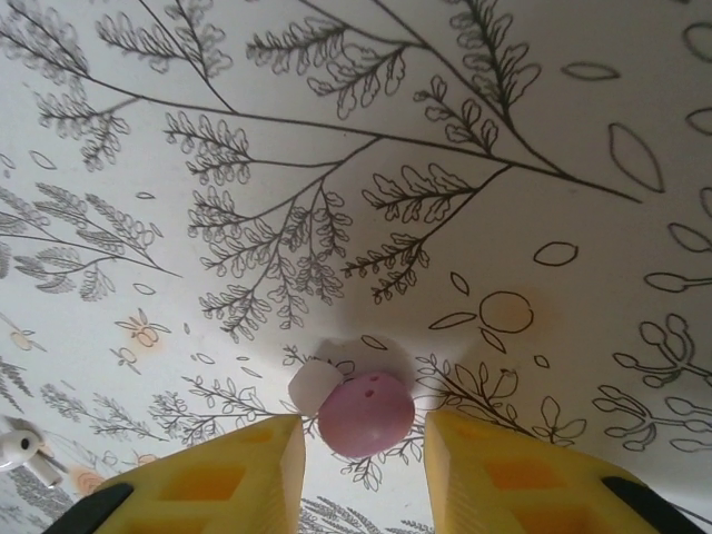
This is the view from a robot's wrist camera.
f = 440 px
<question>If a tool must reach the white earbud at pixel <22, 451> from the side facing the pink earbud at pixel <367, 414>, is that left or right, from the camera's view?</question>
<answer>Right.</answer>
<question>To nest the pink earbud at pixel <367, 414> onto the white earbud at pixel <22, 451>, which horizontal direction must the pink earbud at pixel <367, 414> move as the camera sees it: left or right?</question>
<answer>Left.</answer>
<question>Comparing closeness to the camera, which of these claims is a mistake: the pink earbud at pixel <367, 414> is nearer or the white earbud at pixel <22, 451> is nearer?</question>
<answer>The white earbud is nearer.</answer>
